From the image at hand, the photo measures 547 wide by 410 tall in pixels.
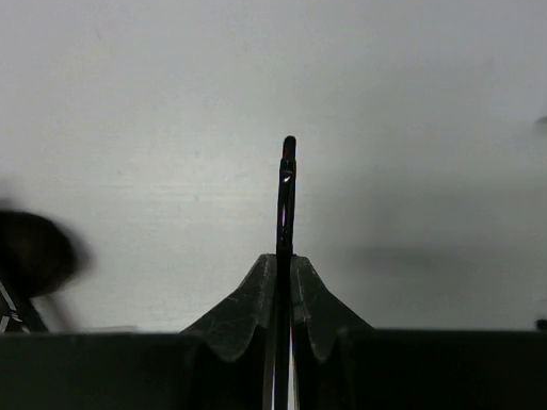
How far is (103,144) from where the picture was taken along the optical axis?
0.28m

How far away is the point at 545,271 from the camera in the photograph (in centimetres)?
24.4

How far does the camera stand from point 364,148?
260mm

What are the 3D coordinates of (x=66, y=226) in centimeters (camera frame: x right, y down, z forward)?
(-13.6, 1.4, 27.8)

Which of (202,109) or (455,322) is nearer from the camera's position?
(455,322)

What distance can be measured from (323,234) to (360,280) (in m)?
0.04

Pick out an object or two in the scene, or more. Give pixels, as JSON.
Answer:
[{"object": "slim black brush", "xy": [287, 181]}]

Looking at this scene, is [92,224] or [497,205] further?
[92,224]

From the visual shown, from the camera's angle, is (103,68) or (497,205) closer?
(497,205)

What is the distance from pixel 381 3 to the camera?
0.26 metres

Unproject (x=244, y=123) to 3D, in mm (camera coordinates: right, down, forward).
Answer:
(-18, -52, 269)

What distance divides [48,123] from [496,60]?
0.29 m

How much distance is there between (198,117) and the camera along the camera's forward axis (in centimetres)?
27.3

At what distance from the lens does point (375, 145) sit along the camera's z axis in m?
0.26

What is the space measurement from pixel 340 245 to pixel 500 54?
0.15 meters

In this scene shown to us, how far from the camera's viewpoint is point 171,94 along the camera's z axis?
276 mm

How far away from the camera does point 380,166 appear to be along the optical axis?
0.26 metres

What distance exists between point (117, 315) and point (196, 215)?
0.08 metres
